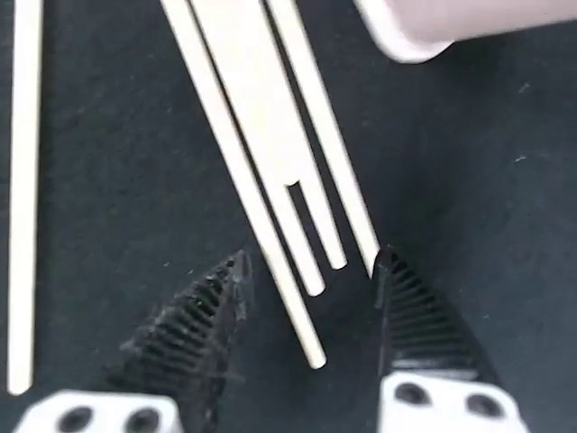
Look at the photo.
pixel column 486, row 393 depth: 7.4 cm
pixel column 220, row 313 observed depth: 10.2 cm
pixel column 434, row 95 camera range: 15.2 cm
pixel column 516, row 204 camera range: 17.5 cm
